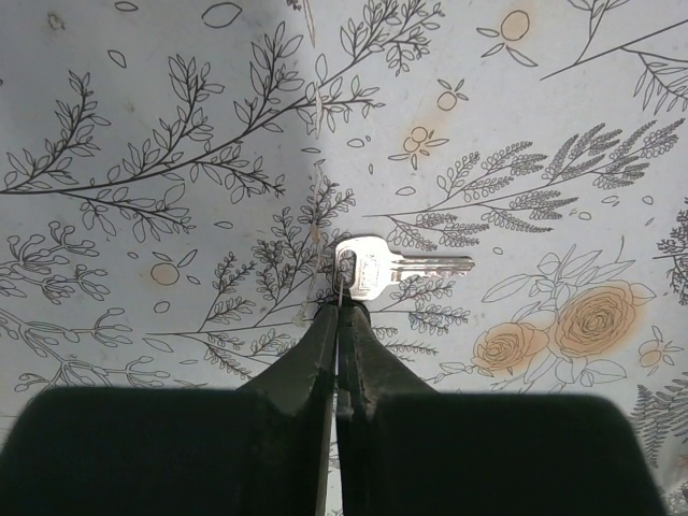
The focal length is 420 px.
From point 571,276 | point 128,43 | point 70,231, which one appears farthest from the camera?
point 571,276

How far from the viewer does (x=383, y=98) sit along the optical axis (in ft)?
0.410

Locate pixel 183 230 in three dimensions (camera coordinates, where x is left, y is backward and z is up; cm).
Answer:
(5.3, -13.5, 1.1)

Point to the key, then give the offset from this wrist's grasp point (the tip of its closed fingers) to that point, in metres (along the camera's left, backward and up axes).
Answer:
[371,266], offset (-0.013, -0.001, 0.018)

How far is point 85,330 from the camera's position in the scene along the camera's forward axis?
0.147 metres

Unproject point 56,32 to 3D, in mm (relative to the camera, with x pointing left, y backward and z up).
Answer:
(75, -106, 59)

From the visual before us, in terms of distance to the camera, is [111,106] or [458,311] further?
[458,311]

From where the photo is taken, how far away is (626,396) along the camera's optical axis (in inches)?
8.08

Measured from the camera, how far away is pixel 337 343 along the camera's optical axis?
111 mm

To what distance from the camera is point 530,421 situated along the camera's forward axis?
3.2cm

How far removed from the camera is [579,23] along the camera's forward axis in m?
0.122

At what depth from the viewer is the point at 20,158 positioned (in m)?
0.119

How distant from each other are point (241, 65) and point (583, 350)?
18.0 cm

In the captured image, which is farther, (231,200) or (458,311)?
(458,311)

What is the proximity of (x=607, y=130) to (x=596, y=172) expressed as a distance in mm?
14

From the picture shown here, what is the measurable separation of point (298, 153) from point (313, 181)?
0.010 m

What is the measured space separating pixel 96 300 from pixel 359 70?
115 millimetres

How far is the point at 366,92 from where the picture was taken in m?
0.124
